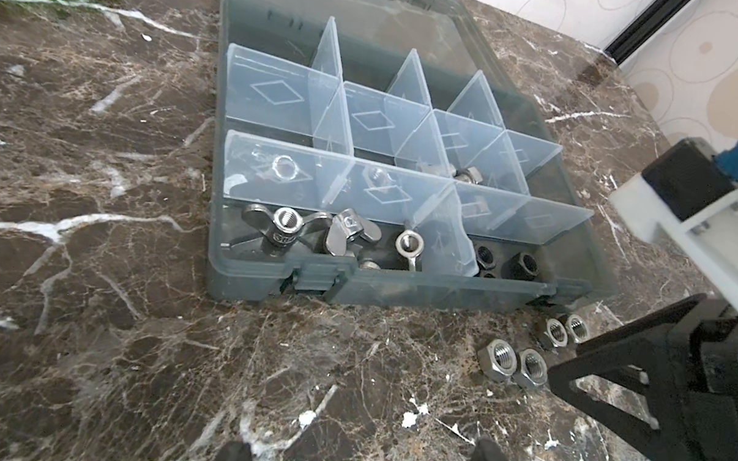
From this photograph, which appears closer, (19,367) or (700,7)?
(19,367)

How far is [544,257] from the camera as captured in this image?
375 mm

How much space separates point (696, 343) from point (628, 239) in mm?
302

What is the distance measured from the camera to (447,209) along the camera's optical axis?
0.276 meters

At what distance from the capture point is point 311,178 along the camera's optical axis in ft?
0.818

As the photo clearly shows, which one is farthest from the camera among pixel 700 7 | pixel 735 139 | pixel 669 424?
pixel 700 7

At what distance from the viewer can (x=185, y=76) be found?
291mm

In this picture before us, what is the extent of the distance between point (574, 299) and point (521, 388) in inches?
2.87

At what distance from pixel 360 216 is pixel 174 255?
120mm

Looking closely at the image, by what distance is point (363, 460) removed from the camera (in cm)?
22.2

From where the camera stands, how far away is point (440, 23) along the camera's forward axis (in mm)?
510

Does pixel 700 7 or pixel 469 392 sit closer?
pixel 469 392

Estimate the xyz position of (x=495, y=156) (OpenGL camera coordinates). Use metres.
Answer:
(0.104, 0.057, -0.343)

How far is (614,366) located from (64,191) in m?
0.306

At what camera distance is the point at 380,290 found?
242 millimetres

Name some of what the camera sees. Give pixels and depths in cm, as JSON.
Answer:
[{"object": "dark grey organiser box", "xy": [566, 288], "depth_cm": 29.5}]

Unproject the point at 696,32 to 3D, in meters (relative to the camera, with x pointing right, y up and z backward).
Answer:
(0.552, 0.314, -0.711)

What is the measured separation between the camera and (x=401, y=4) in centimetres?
48.5
